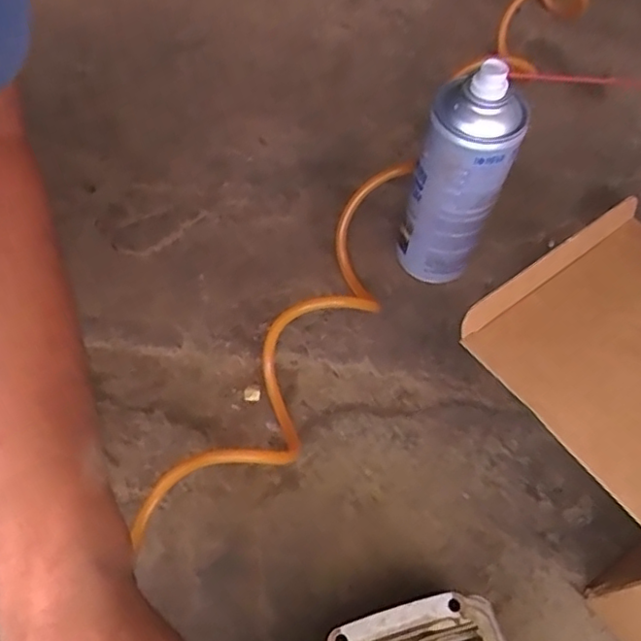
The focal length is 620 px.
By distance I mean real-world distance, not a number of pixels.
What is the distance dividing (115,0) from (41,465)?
23.41 inches

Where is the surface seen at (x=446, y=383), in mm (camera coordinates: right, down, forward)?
(96, 48, 475)

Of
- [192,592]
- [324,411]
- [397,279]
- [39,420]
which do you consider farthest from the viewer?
[397,279]

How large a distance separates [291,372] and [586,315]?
0.704 ft

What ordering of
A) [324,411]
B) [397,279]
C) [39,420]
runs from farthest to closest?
[397,279] > [324,411] > [39,420]

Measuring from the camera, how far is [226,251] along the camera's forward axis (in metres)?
0.532

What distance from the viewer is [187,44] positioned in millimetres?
648

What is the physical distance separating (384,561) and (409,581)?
0.019 metres

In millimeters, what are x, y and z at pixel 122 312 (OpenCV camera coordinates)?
(-157, -7, 492)

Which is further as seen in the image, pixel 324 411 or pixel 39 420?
pixel 324 411

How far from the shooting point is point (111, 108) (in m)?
0.611

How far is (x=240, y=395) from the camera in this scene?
475mm

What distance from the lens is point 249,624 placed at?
380 mm

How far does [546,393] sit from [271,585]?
0.208m

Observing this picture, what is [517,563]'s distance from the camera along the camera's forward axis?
411mm

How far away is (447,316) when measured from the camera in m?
0.514

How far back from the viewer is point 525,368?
0.345 metres

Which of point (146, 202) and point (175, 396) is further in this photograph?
point (146, 202)

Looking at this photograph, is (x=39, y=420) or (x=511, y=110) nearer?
(x=39, y=420)

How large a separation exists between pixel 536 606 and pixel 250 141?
17.61 inches

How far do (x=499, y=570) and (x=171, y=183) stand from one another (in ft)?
1.367

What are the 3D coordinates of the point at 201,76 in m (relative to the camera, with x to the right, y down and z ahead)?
(-0.120, -0.247, 0.628)

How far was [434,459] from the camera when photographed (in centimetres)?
44.4
